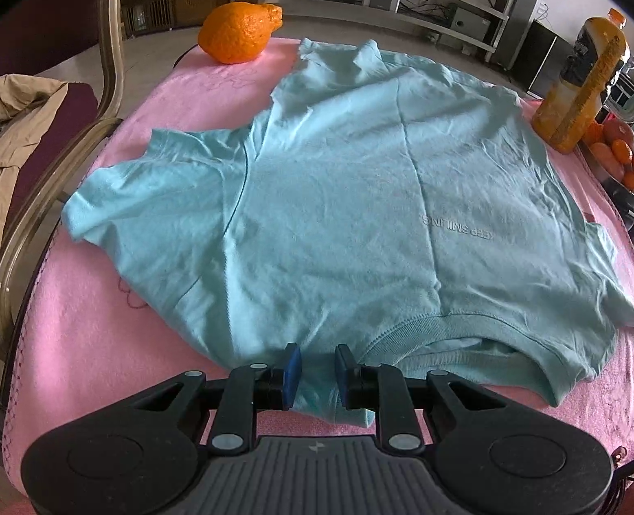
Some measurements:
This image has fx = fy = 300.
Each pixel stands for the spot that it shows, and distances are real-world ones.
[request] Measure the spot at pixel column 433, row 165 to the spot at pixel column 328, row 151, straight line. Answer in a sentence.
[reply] The spot at pixel column 433, row 165 and the spot at pixel column 328, row 151 are 3.8 inches apart.
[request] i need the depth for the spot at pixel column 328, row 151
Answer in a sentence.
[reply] From where the picture was taken, the spot at pixel column 328, row 151 is about 9.4 inches away.
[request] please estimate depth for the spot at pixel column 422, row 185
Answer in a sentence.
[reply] The depth of the spot at pixel column 422, row 185 is 9.2 inches.
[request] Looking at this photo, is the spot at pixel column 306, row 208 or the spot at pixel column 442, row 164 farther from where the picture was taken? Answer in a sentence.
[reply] Between the spot at pixel column 306, row 208 and the spot at pixel column 442, row 164, the object deeper in the scene is the spot at pixel column 442, row 164.
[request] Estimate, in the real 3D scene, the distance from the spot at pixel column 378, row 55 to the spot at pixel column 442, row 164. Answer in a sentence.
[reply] As the crow flies, the spot at pixel column 378, row 55 to the spot at pixel column 442, row 164 is 9.3 inches.
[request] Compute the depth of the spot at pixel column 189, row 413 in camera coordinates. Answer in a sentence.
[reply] The z-distance from the camera to the spot at pixel column 189, row 413 is 2.7 inches.
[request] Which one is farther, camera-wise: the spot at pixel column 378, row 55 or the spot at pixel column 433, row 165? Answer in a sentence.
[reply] Out of the spot at pixel column 378, row 55 and the spot at pixel column 433, row 165, the one further from the camera is the spot at pixel column 378, row 55.
